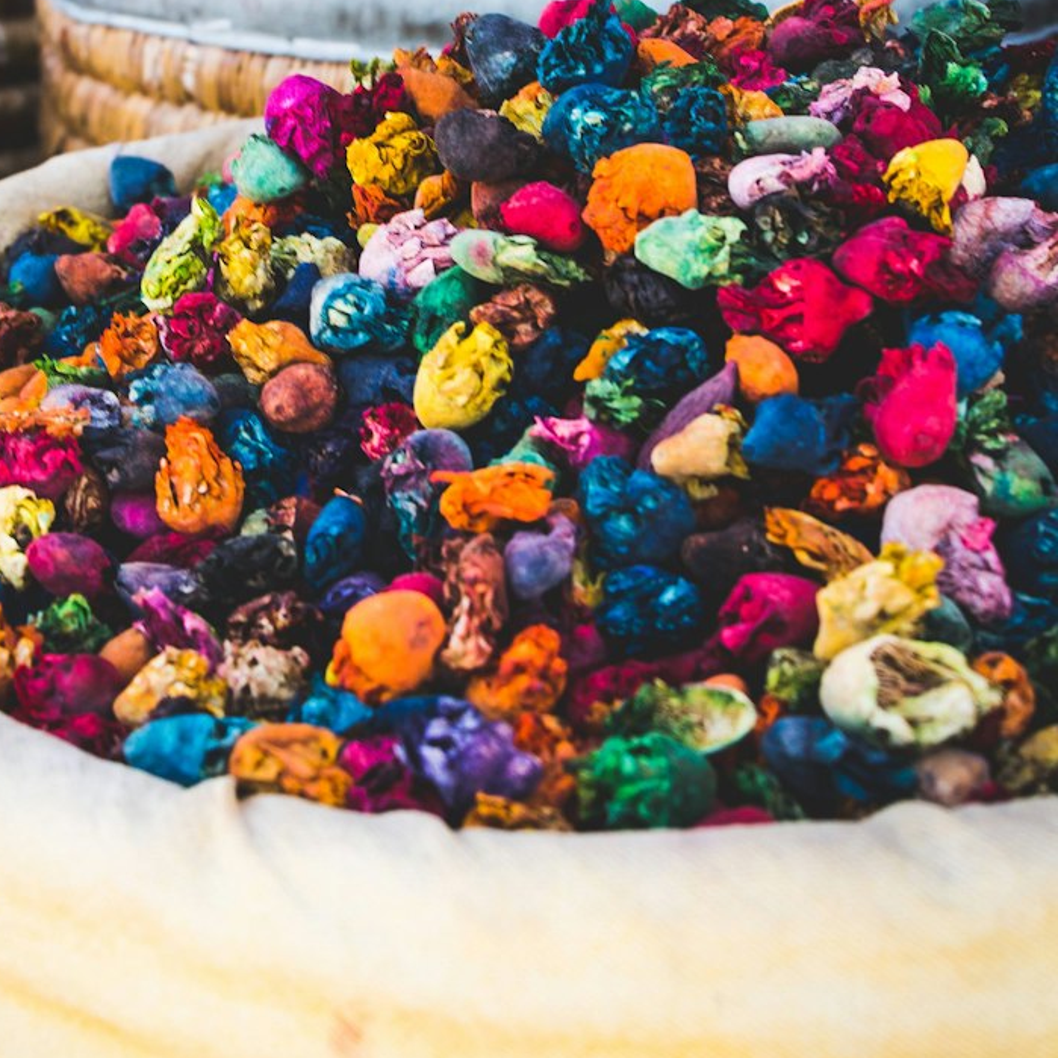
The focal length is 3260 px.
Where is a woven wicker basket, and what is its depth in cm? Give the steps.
Location: (149, 82)
Edge pixels: (44, 82), (348, 82)
Span in pixels = 348 - 44 = 304 px
Physical span: about 19.0 cm
Distance from the camera = focal length * physical span / span in pixels = 3260 * 19.0 / 304 = 203.8 cm
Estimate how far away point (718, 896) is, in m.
1.519
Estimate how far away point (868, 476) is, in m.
1.617
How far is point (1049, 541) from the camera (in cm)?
159.5
